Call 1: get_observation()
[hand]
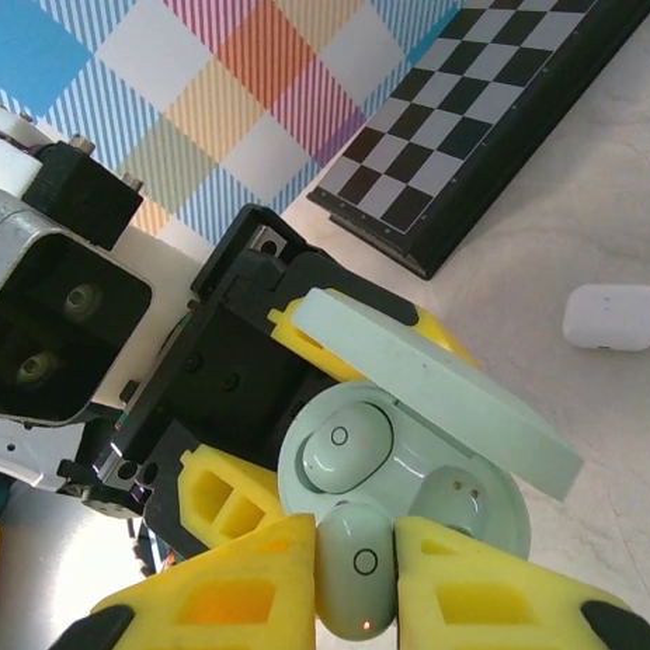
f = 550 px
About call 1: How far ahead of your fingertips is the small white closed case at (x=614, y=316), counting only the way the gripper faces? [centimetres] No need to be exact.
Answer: 25
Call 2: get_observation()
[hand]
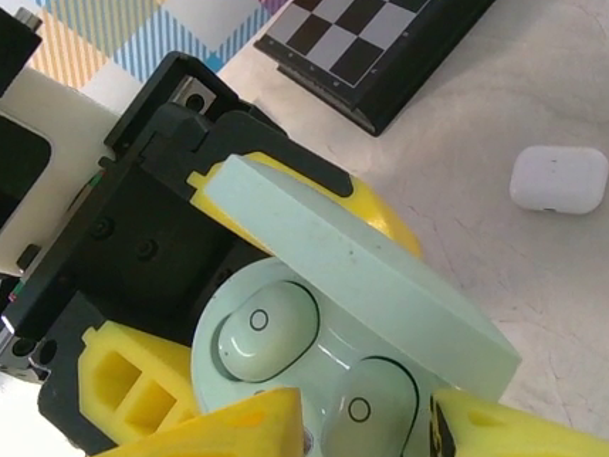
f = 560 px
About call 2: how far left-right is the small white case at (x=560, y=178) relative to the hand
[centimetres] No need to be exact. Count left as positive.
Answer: -13
